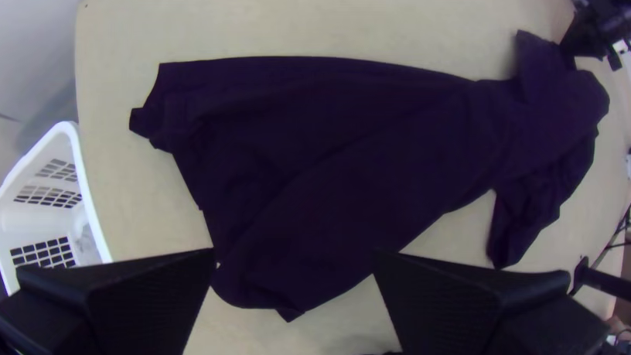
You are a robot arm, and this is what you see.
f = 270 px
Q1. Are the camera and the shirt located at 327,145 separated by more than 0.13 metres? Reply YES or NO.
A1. YES

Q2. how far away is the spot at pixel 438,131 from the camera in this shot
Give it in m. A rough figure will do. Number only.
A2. 0.21

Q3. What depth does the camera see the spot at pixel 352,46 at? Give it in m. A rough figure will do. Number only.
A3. 0.25

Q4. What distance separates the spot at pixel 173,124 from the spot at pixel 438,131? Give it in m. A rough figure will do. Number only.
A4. 0.22

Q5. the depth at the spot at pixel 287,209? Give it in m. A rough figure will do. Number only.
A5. 0.19

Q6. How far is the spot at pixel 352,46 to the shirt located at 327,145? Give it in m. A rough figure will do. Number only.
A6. 0.12

